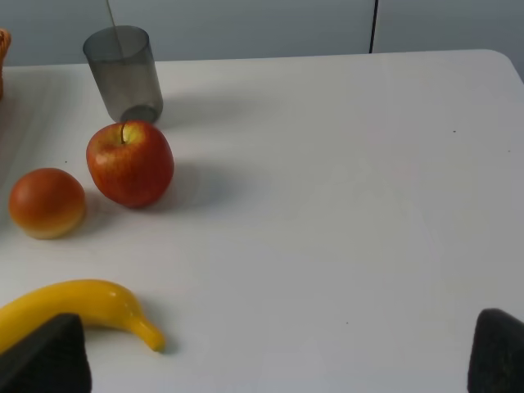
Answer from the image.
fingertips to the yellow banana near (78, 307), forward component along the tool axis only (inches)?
approximately 8.6 in
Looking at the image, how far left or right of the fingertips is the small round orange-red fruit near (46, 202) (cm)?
18.9 cm to the left
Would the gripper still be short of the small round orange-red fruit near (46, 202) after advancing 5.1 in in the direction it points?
yes
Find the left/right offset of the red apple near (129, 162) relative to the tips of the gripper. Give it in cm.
11.9 cm to the left
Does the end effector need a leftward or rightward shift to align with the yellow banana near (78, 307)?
left
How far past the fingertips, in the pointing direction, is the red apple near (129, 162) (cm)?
approximately 32.0 cm
